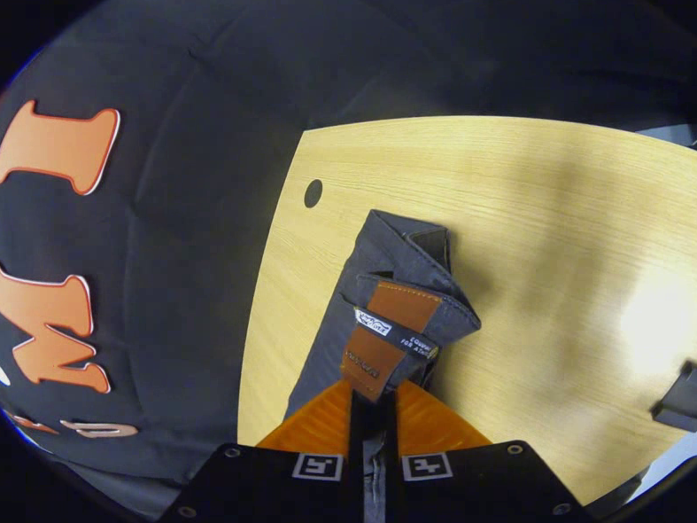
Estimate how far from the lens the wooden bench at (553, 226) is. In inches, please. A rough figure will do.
About 8 inches.

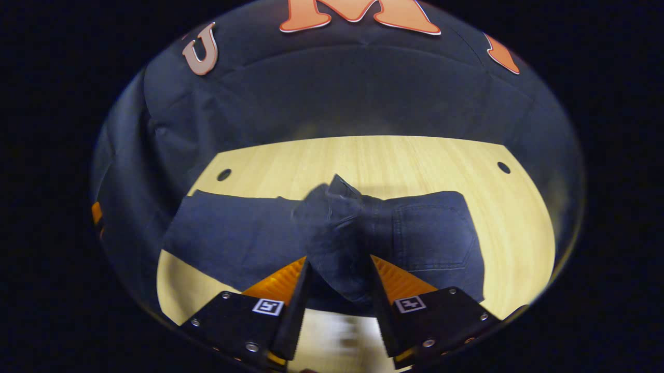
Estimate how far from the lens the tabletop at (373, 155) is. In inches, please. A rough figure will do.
About 16 inches.

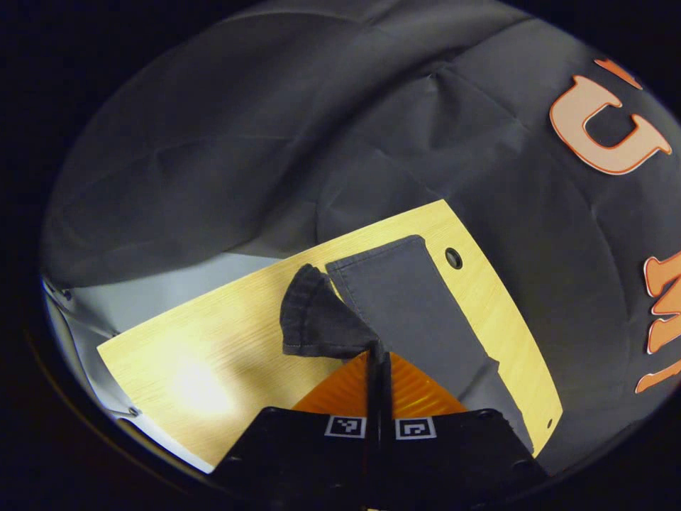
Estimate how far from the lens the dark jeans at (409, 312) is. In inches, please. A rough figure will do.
About 14 inches.

